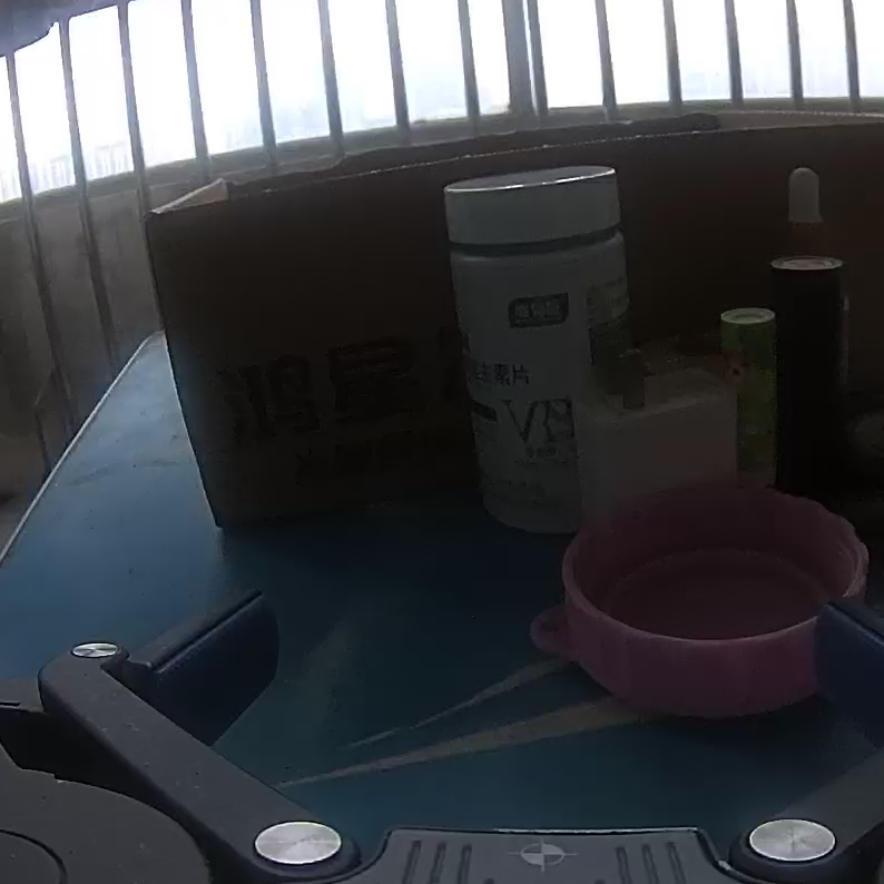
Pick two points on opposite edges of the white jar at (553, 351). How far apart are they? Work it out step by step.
Physical span ≈ 4.6 cm
Endpoints: (465, 361), (621, 345)
Span in pixels = √((621 - 465)² + (361 - 345)²) = 157 px
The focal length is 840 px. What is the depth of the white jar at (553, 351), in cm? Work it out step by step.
Distance from the camera = focal length × physical span / span in pixels = 840 × 4.6 / 157 = 24.6 cm
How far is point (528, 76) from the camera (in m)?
1.690
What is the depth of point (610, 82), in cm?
170.3
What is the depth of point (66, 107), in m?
1.597
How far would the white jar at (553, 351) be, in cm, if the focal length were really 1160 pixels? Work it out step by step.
Distance from the camera = focal length × physical span / span in pixels = 1160 × 4.6 / 157 = 34.0 cm
